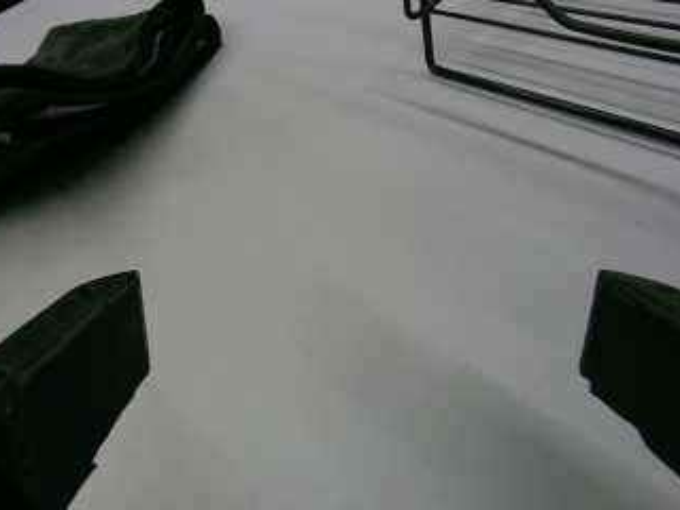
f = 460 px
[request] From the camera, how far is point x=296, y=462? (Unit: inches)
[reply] 5.4
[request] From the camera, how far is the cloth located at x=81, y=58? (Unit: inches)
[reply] 9.8
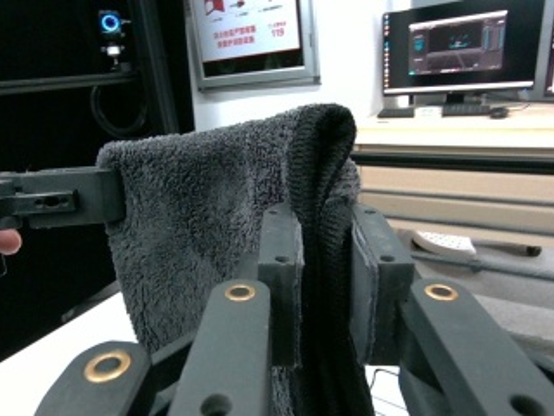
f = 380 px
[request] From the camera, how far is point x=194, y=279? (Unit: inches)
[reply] 6.4
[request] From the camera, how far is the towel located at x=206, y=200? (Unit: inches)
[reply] 6.1
